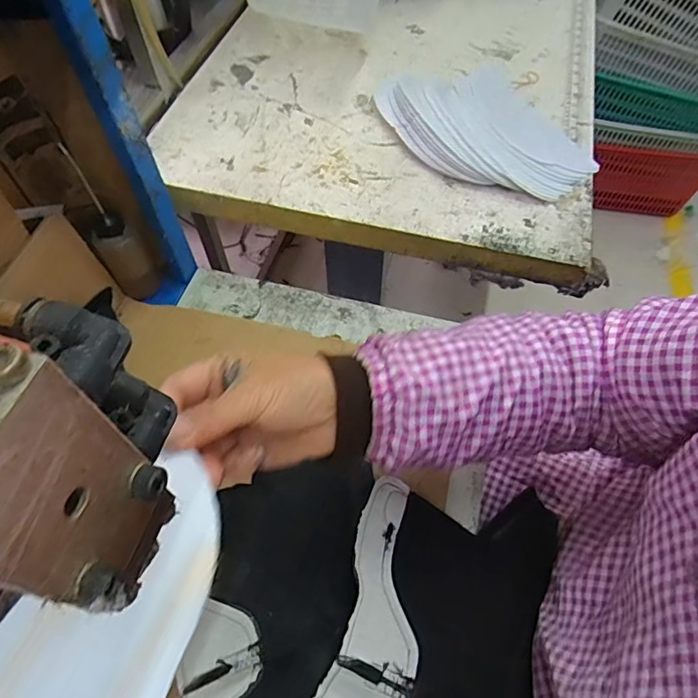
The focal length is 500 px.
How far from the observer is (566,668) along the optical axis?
1.091 feet

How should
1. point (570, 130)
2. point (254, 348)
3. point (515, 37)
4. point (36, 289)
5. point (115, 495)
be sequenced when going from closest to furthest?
1. point (115, 495)
2. point (36, 289)
3. point (254, 348)
4. point (570, 130)
5. point (515, 37)

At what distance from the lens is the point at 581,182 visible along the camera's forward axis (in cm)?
56.7

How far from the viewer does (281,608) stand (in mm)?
374

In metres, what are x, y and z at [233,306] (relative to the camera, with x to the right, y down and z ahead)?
(-0.133, -0.049, 0.570)

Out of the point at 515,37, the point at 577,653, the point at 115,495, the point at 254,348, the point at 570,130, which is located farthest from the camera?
the point at 515,37

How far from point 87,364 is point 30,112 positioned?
17.33 inches

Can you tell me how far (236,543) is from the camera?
395mm

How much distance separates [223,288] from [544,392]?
0.387 metres

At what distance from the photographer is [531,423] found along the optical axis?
0.335m

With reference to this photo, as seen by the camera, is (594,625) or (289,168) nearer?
(594,625)

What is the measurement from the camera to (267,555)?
395 mm

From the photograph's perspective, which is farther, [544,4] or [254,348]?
[544,4]

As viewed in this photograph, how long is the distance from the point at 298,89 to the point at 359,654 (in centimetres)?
66.8

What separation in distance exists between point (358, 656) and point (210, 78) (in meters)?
0.709

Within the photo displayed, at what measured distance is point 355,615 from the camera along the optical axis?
0.345 m

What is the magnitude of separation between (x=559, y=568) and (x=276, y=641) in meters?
0.234

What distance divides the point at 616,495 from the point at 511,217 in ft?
0.977

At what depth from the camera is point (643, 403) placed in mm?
311

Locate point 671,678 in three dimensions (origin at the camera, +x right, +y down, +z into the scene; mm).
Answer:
(158, 161, 243)

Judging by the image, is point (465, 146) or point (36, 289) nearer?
point (36, 289)

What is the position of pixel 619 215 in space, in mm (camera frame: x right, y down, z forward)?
(800, -394, 1471)

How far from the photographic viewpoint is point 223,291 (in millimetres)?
582
